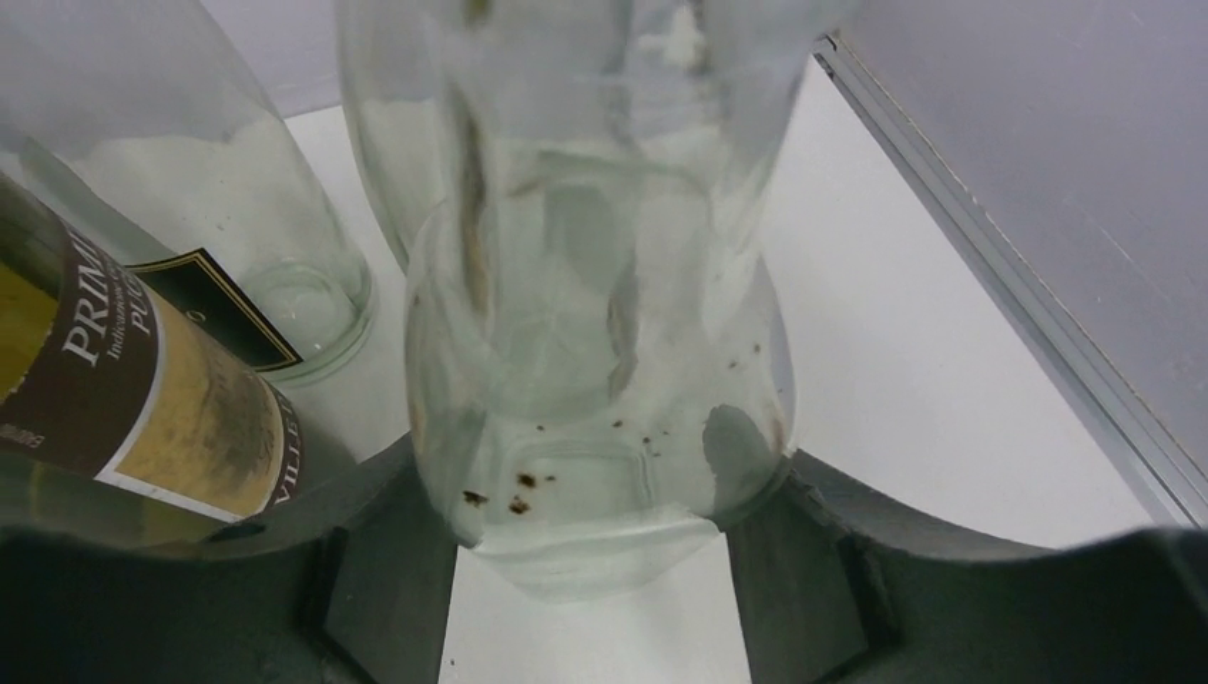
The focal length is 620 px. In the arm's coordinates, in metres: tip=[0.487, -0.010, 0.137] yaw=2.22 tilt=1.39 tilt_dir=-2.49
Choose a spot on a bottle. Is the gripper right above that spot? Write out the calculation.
Bottle: pixel (144, 134)
Spot straight below the gripper: (595, 526)
Gap right in the image ≈ -0.118 m
Gap up in the image ≈ 0.067 m
Image right, in the arm's axes = (cos(yaw), sin(yaw)) = (cos(2.22), sin(2.22)) = (-0.605, 0.797)
Image up, in the arm's axes = (-sin(yaw), cos(yaw)) = (-0.797, -0.605)
Move = gap right × image right + gap up × image up = -0.118 × (-0.605, 0.797) + 0.067 × (-0.797, -0.605) = (0.018, -0.135) m
Target = tip + move = (0.487, -0.010) + (0.018, -0.135) = (0.505, -0.145) m
Distance to move = √(0.018² + (-0.135)²) = 0.136 m
Lined up (within 0.02 m)? 0.136 ≥ 0.02, so no
